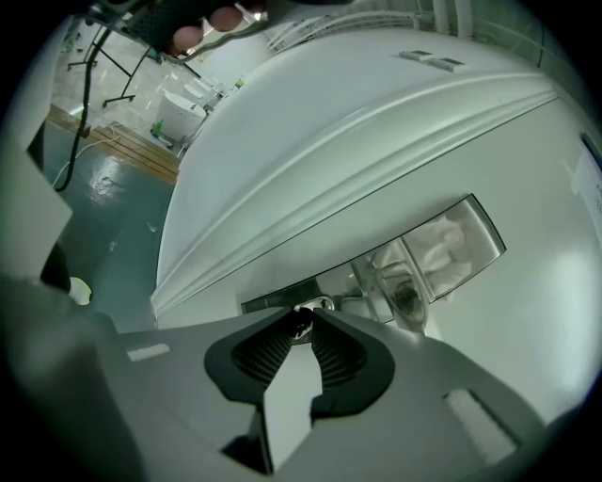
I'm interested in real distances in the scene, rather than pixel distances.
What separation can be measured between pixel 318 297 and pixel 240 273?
14.5 cm

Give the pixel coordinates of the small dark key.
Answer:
(299, 327)

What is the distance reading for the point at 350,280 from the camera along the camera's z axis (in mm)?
127

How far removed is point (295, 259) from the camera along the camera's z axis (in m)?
0.174

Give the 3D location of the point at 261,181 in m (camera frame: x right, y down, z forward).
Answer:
(-0.066, -0.092, 0.211)

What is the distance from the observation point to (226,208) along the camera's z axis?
0.268 meters

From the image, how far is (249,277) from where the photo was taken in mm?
207

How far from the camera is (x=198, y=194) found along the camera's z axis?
40.5 cm

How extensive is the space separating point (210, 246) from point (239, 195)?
0.123 m

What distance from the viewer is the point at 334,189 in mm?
166

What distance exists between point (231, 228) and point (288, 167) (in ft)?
0.468

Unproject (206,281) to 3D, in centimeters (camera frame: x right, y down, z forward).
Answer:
(-21.5, 9.3, 27.7)

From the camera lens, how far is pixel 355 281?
12.4 cm

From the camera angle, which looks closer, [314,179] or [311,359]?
[311,359]

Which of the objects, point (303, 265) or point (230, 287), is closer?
point (303, 265)

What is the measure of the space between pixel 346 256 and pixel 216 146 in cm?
65.7

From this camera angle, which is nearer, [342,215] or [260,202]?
[342,215]

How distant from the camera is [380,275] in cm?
11.4
